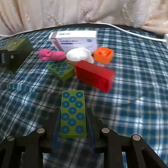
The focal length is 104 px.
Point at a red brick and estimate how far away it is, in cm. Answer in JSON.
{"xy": [95, 75], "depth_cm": 15.2}
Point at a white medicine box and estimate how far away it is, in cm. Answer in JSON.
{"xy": [75, 40], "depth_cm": 19.7}
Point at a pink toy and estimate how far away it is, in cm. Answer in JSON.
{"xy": [52, 55], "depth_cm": 19.8}
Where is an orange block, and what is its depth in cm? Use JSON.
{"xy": [103, 55], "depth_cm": 19.6}
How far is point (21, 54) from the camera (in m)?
0.143
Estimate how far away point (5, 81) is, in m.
0.229
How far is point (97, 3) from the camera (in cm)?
28.5
